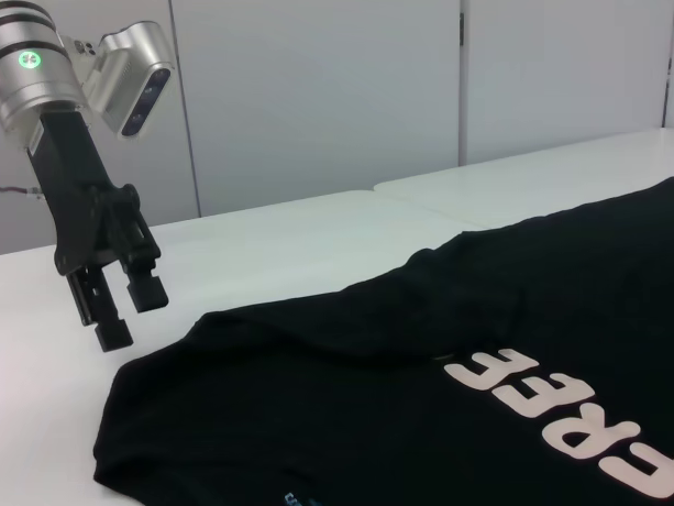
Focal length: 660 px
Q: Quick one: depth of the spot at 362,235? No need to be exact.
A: 28 inches
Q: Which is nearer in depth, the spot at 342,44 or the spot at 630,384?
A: The spot at 630,384
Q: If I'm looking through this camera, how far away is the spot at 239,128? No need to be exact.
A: 37 inches
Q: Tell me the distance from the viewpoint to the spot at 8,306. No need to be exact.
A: 22 inches
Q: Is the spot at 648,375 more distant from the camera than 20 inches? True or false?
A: False
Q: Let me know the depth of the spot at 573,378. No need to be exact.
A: 16 inches
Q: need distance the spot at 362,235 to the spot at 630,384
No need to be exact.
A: 14 inches
